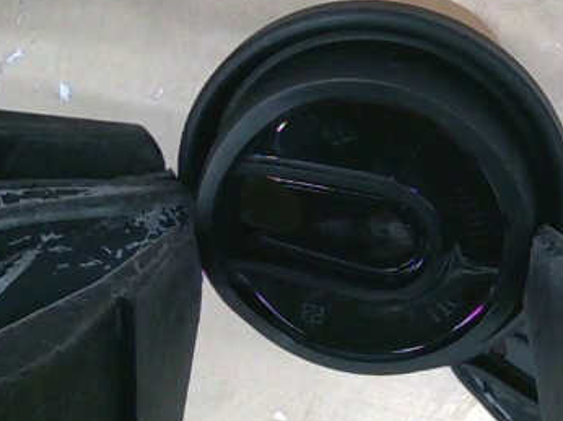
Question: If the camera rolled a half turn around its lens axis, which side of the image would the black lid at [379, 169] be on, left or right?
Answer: left

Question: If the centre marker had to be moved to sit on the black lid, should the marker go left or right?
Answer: right

